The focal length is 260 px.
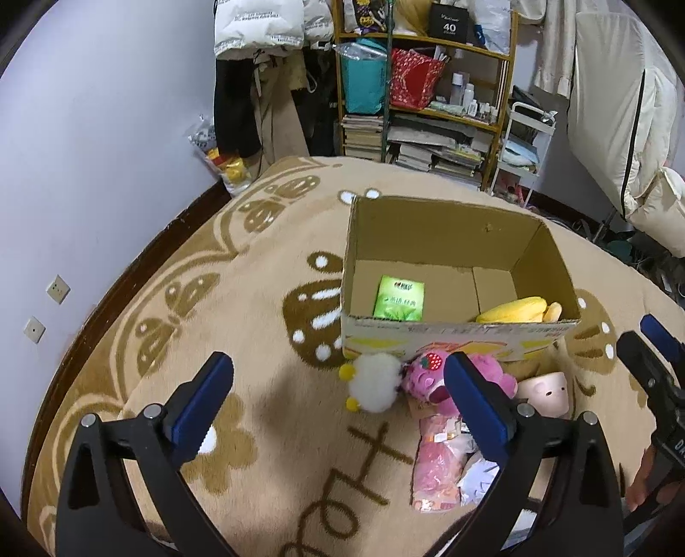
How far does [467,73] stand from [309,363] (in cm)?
120.6

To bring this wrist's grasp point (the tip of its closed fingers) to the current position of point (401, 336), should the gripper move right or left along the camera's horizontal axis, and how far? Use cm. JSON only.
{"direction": "right", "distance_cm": 5.3}

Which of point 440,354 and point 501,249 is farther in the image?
point 501,249

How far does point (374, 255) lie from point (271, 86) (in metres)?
0.938

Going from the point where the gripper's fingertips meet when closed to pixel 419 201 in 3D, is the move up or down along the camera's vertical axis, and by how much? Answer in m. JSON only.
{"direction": "up", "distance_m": 0.120}

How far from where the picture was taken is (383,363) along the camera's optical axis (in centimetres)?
23.2

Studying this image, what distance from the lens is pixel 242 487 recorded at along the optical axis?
0.192 m

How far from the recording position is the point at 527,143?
84.3 centimetres

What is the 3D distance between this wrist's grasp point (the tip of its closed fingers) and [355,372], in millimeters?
116

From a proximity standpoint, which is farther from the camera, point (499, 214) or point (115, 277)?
point (115, 277)

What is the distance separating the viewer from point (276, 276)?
350 mm

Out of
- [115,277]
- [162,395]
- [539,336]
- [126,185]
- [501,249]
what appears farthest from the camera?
[115,277]

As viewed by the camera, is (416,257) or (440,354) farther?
(416,257)

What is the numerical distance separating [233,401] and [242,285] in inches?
6.14

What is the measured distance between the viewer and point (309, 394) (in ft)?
0.855

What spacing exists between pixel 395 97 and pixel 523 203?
2.597 ft

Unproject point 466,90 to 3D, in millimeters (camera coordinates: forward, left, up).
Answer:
(793, -533, 787)

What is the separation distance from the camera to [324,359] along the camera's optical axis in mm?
285

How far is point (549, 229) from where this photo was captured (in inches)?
16.79

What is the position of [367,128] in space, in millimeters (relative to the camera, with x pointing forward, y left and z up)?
(972, -120, 630)

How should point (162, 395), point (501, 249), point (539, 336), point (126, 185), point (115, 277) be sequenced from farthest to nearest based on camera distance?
1. point (115, 277)
2. point (126, 185)
3. point (501, 249)
4. point (162, 395)
5. point (539, 336)

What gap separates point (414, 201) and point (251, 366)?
0.257 metres

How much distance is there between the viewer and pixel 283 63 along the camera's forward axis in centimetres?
78.2

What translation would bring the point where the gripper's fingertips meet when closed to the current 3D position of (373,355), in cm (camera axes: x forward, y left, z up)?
(10.9, -3.2, -3.6)

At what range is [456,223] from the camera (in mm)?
285

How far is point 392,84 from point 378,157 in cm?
33.3

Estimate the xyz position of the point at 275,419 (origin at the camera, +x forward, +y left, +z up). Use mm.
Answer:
(241, 66, -145)
